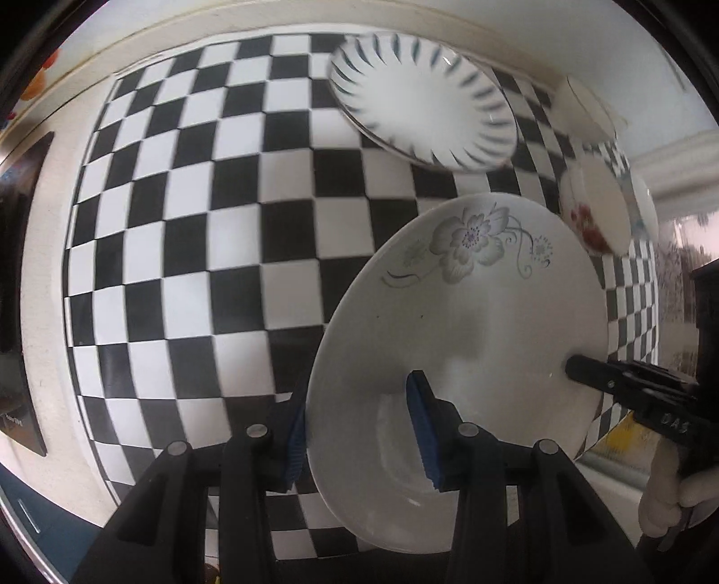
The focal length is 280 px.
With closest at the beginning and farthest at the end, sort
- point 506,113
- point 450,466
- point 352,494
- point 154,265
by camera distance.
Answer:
1. point 450,466
2. point 352,494
3. point 154,265
4. point 506,113

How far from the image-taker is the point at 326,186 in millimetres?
181

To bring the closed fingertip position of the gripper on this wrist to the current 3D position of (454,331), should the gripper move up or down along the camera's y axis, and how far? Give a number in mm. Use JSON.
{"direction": "up", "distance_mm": 21}

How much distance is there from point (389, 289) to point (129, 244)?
0.642 feet

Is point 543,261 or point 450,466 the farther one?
point 543,261

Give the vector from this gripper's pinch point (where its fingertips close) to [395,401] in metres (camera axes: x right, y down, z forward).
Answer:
(0.017, 0.012, -0.003)

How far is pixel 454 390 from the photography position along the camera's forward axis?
140 millimetres

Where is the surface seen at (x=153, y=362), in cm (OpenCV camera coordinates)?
(-14.8, 4.1, 15.3)

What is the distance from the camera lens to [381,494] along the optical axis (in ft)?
0.363

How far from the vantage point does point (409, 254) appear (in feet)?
0.335

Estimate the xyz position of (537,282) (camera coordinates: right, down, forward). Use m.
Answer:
(0.101, -0.013, 0.134)

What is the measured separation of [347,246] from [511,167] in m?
0.187

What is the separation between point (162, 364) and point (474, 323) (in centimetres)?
20.3

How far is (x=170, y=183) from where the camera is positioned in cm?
15.7

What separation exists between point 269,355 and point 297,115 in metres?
0.184

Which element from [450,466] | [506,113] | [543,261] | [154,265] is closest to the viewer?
[450,466]

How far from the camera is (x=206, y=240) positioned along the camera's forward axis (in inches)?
6.45

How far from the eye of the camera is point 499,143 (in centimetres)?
20.3

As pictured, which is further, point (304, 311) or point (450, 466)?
point (304, 311)

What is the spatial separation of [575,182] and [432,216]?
0.212 metres

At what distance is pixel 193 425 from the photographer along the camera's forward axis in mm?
157

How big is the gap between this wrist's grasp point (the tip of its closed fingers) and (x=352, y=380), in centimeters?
2.4

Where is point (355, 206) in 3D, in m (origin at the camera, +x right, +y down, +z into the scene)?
(-0.004, -0.069, 0.185)

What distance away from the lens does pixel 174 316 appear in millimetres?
158

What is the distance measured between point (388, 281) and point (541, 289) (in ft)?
0.328

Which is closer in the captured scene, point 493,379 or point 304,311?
point 493,379

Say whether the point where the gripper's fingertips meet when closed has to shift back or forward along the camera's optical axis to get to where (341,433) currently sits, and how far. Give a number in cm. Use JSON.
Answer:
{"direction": "back", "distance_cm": 2.5}
